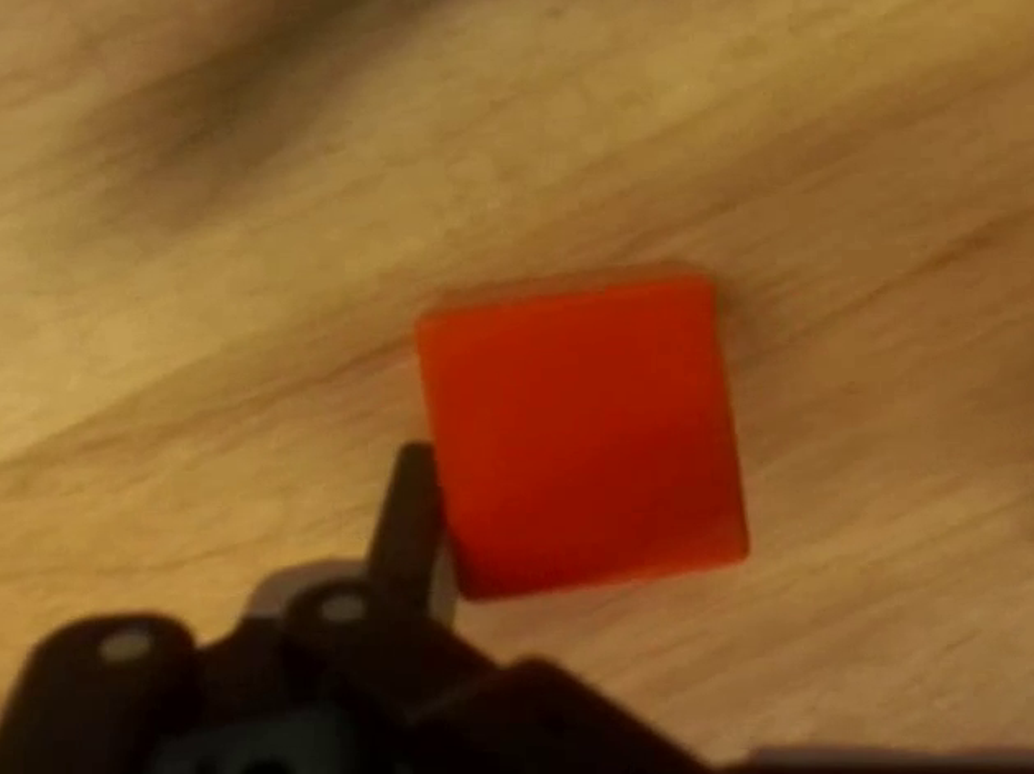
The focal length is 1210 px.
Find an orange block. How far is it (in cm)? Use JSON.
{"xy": [571, 372], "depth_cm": 12.9}
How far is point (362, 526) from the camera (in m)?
0.160
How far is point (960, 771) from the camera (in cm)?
9.5
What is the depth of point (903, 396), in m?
0.158
